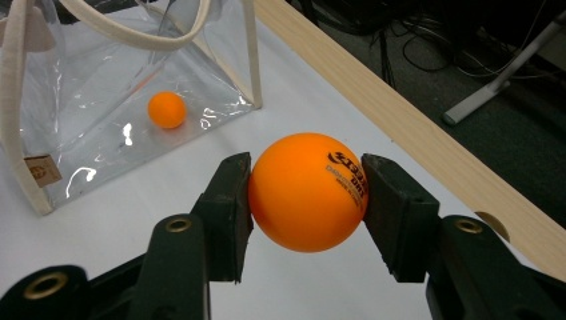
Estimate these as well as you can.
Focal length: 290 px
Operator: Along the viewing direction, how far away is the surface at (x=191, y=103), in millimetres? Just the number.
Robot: 355
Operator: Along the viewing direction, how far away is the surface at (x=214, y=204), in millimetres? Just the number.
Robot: 69
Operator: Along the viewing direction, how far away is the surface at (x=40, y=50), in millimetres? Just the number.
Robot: 187
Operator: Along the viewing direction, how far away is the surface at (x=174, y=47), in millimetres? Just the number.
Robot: 167
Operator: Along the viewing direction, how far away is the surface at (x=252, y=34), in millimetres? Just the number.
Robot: 284
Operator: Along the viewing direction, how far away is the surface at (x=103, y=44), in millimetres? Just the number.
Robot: 391
